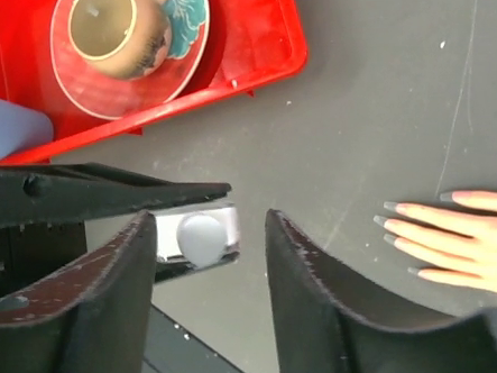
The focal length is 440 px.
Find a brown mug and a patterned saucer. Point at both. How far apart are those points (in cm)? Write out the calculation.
Brown mug: at (118, 25), depth ≈ 48.3 cm
Patterned saucer: at (99, 94), depth ≈ 53.9 cm
Offset across the image ≈ 7.8 cm
Depth offset = 53.9 − 48.3 = 5.6 cm
Total distance = √(offset across the image² + depth offset²) = √(7.8² + 5.6²) = 9.6 cm
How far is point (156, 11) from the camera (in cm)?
45.6
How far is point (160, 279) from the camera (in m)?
0.177
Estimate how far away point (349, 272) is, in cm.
9.3
